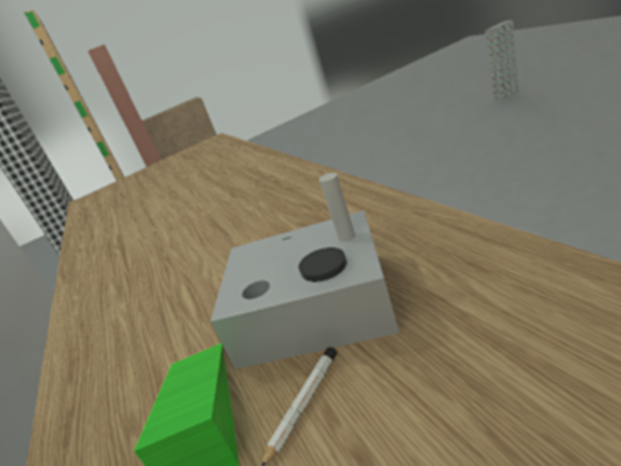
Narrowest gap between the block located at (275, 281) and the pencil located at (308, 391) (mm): 7
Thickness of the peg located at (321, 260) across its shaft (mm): 46
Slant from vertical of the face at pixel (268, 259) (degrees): 90
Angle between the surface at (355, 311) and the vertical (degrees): 0
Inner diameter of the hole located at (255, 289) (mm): 29
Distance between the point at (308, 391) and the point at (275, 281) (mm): 107
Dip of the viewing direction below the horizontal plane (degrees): 26
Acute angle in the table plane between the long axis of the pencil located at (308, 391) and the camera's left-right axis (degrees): 61
